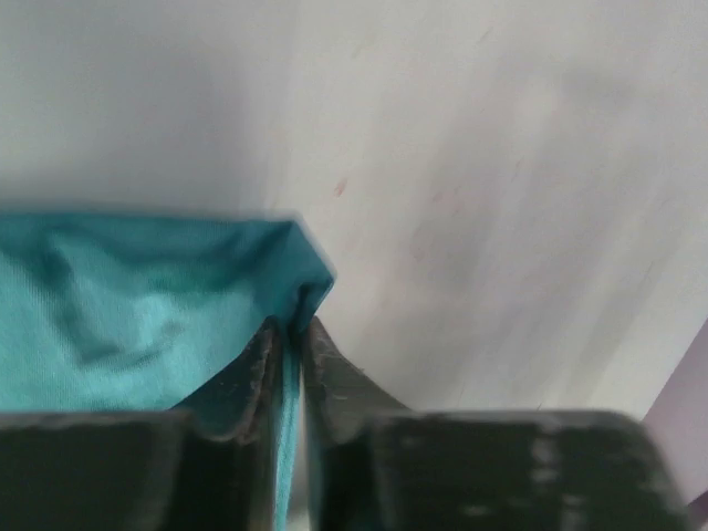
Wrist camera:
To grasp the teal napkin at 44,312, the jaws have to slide left.
